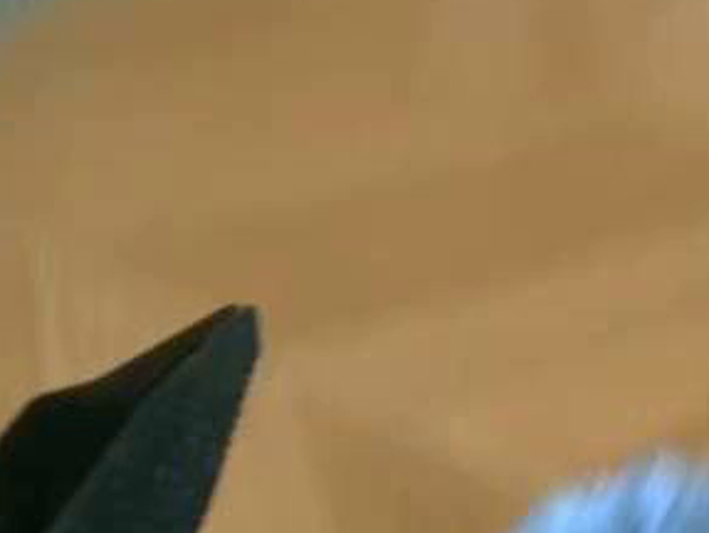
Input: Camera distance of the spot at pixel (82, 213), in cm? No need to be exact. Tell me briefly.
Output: The distance between the lens and the spot at pixel (82, 213) is 67 cm.
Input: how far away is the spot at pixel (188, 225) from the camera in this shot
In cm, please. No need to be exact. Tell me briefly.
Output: The spot at pixel (188, 225) sits 66 cm from the camera.
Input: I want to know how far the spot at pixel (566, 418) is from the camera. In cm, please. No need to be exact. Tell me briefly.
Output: The distance between the lens and the spot at pixel (566, 418) is 55 cm.
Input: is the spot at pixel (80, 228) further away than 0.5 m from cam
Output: yes
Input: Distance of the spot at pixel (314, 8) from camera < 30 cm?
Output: no
